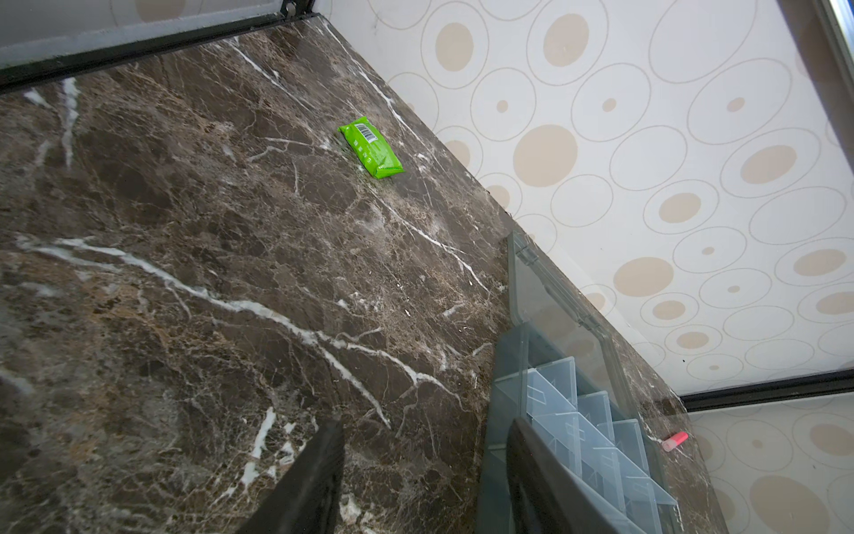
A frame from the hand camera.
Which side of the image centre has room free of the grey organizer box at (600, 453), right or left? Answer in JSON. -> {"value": "left"}
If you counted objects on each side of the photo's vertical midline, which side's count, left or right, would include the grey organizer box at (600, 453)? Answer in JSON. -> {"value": "right"}
